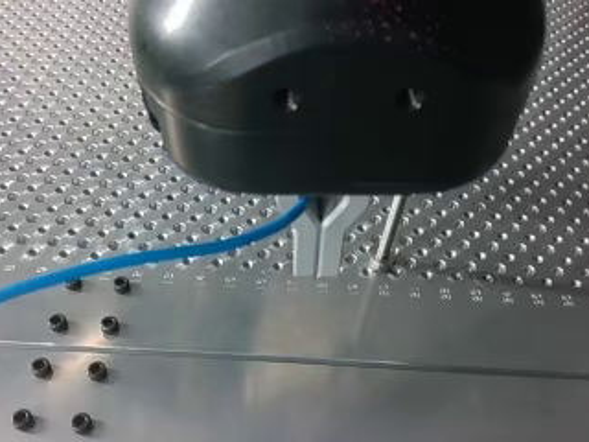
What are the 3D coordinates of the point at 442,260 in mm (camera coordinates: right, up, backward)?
(101, -27, -386)

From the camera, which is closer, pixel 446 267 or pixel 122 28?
pixel 446 267

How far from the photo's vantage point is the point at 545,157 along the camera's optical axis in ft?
1.562

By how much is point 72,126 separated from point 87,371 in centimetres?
23.1

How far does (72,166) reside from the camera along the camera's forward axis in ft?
1.384

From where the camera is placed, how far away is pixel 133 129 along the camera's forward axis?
458 mm

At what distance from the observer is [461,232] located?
1.329ft

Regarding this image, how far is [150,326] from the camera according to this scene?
0.329 meters

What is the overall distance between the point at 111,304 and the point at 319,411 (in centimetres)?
14.1

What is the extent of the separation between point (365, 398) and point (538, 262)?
0.559ft

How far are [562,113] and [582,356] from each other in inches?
10.51

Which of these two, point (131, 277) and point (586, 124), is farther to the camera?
point (586, 124)

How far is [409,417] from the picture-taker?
30.3 cm

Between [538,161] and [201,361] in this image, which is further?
[538,161]

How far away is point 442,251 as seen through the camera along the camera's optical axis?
1.283ft

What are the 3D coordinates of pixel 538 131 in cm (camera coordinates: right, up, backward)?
(21.3, 7.8, -50.1)

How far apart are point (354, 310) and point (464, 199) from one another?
14.2 cm

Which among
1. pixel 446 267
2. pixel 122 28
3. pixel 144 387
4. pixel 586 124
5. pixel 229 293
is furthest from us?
pixel 122 28

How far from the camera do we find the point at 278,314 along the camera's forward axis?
0.343 meters

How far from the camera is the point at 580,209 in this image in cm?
43.4

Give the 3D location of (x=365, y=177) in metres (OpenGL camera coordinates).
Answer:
(0.011, 0.007, -0.087)

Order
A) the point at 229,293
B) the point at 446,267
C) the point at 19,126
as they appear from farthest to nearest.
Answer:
the point at 19,126, the point at 446,267, the point at 229,293

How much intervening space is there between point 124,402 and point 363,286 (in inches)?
6.40
